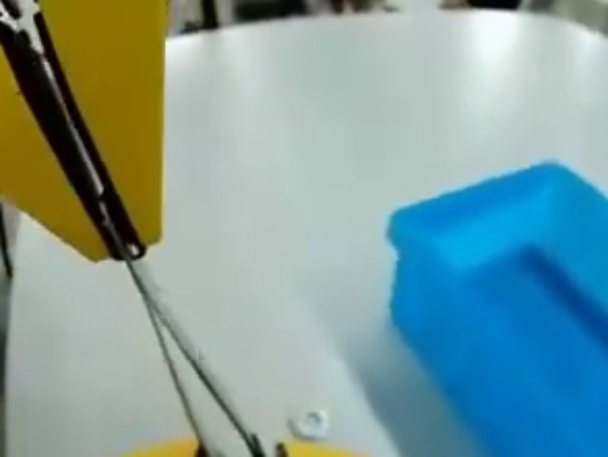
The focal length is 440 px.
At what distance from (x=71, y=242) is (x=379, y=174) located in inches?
10.02

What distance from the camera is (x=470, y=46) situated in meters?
0.58

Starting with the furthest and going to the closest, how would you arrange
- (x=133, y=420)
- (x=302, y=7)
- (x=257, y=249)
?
(x=302, y=7) > (x=257, y=249) > (x=133, y=420)

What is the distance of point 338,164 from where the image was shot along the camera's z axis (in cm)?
30.9

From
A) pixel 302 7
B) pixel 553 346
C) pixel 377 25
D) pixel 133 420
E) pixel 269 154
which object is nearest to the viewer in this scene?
pixel 133 420

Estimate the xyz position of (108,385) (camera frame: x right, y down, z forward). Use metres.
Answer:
(-0.083, 0.070, 0.169)

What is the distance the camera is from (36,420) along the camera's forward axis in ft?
0.49

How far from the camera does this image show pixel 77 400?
161 mm

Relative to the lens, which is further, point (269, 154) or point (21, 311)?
point (269, 154)

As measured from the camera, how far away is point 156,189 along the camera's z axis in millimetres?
66

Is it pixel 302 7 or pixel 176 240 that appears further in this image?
pixel 302 7

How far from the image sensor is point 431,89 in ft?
1.41

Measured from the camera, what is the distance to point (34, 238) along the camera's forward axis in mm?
246

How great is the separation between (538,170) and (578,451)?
0.15 meters

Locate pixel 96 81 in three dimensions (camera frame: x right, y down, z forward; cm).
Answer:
(-3.0, -2.2, 5.7)

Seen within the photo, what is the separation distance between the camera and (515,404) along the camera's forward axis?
0.13 m

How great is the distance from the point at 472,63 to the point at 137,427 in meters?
0.55

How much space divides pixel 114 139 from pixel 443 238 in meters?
0.16

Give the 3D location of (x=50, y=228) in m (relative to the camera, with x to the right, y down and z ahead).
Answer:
(-0.040, 0.000, 0.062)

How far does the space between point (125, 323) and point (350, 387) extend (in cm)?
11.1

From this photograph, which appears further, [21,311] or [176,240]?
[176,240]

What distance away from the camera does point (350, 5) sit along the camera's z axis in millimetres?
2338

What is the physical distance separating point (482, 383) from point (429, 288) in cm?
4.2
